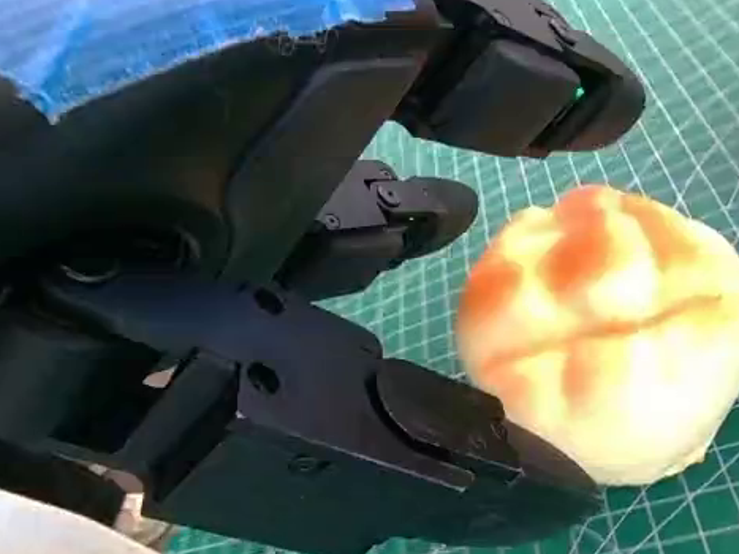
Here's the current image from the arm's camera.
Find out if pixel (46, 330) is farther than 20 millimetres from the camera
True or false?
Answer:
true
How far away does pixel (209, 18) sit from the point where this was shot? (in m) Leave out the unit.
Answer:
0.059
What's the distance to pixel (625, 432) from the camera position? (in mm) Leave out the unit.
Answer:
142
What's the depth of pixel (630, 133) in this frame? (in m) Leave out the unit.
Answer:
0.256
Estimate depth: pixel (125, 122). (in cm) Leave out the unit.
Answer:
5.7
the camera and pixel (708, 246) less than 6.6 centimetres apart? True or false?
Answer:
false
